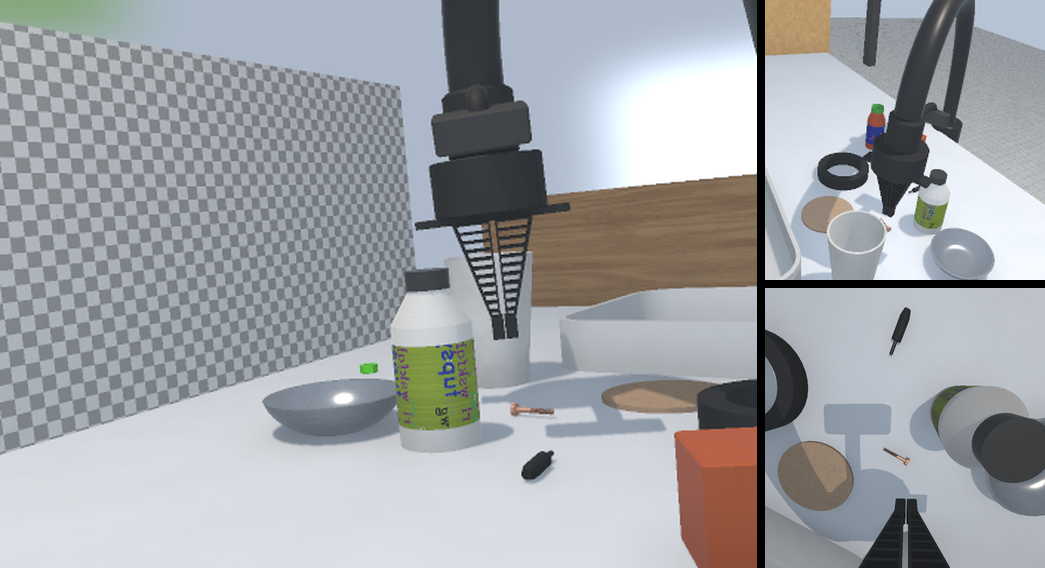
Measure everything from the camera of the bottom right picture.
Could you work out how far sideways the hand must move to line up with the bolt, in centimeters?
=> left by 0.9cm
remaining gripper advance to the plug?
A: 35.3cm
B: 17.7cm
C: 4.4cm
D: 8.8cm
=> C
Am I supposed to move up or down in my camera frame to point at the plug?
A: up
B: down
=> A
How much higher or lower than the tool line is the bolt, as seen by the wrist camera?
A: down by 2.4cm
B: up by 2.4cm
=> B
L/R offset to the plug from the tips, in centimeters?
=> left by 0.6cm
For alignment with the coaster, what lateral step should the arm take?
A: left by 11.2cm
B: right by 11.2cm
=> A
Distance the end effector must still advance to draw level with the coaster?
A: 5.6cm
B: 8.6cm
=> A
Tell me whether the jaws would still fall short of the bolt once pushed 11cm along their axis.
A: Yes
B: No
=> B
